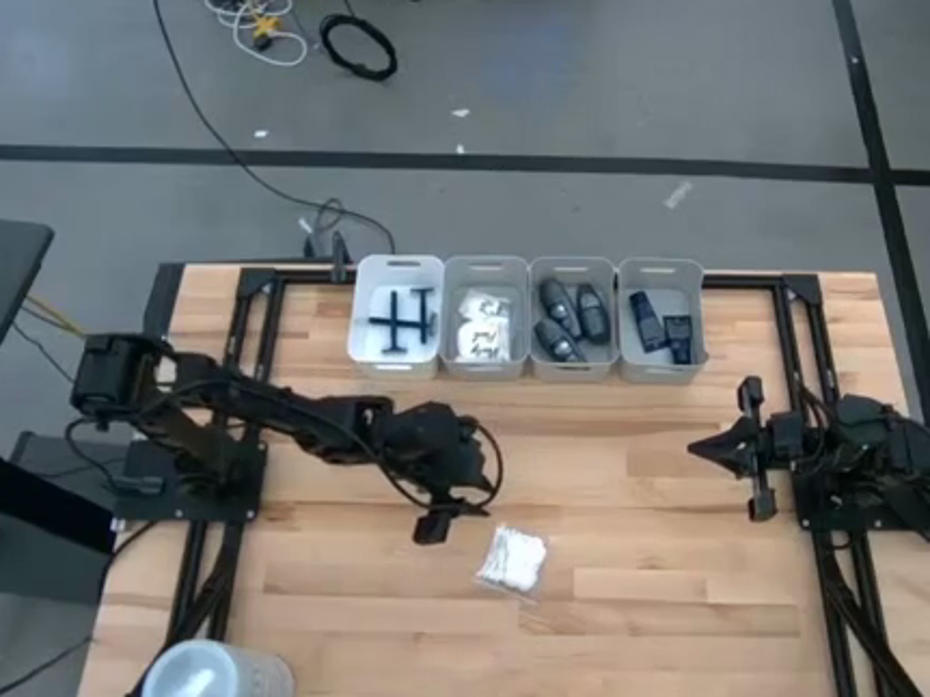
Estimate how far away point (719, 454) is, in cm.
87.1
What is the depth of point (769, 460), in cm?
85.5
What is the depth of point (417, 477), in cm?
87.9
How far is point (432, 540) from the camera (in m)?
0.860
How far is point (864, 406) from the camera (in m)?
0.793
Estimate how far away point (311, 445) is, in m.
0.796
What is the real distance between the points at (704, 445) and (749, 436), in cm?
5.8
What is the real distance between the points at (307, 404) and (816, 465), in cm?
62.3
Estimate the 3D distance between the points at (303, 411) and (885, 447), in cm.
69.2
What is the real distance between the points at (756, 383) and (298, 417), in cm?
56.5
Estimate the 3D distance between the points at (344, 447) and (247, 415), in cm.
11.5
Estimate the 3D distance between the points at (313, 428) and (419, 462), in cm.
15.0
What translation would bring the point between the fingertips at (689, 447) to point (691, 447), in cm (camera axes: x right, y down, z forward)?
0.1, -0.1, -0.6
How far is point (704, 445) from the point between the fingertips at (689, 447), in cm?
1.9
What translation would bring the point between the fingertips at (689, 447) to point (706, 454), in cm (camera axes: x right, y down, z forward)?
1.9, 0.7, -1.3
